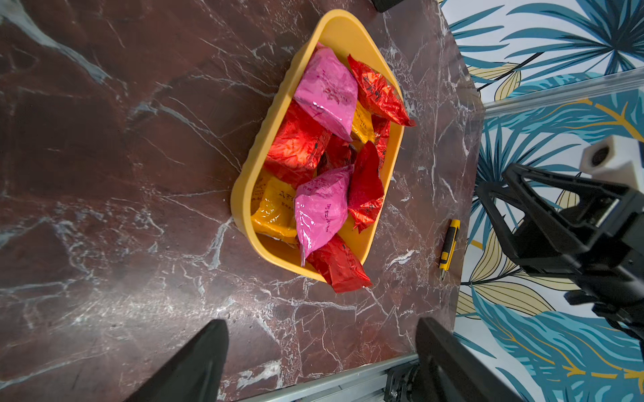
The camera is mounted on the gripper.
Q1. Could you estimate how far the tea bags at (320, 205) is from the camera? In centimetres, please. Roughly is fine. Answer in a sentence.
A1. It's 19 centimeters away.

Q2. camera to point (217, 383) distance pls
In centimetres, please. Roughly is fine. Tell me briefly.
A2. 9 centimeters or so.

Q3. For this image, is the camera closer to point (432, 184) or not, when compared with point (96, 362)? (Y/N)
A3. N.

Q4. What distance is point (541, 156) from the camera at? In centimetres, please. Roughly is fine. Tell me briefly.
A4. Looks like 67 centimeters.

